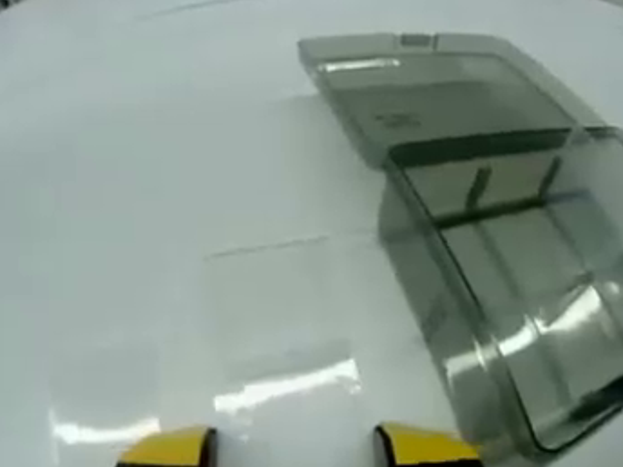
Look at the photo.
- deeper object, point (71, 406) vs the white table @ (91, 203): the white table @ (91, 203)
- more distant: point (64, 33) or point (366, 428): point (64, 33)
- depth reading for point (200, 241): 17.1 centimetres
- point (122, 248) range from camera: 16.9 centimetres
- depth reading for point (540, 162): 17.0 centimetres
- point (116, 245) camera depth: 17.0 centimetres
